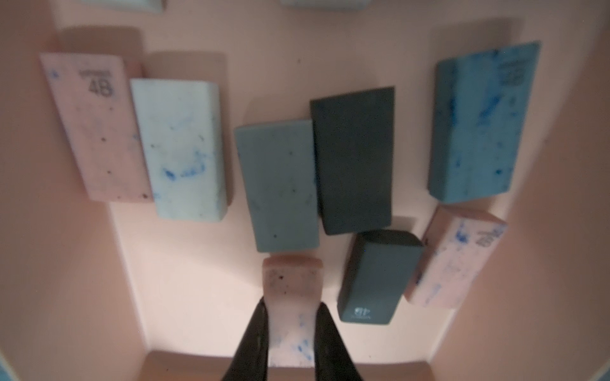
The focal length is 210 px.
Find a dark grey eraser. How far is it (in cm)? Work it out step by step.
Location: (386, 251)
Endpoints: (346, 267), (406, 286)
Span in the image = √((406 − 346)² + (286 − 267)²) = 63 px
Physical span ≈ 2.8 cm
Distance from the camera = focal length × physical span ÷ span in the image = 210 × 2.8 ÷ 63 = 9.3 cm
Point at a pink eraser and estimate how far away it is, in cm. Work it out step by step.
Location: (87, 80)
Endpoints: (90, 54), (103, 201)
Span in the image = √((103 − 90)² + (201 − 54)²) = 148 px
Physical span ≈ 4.6 cm
Distance from the camera = focal length × physical span ÷ span in the image = 210 × 4.6 ÷ 148 = 6.5 cm
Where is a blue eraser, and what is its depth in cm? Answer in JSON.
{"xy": [484, 82], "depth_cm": 6.4}
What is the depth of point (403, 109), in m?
0.077
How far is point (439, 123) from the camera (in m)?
0.074
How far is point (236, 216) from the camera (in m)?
0.093
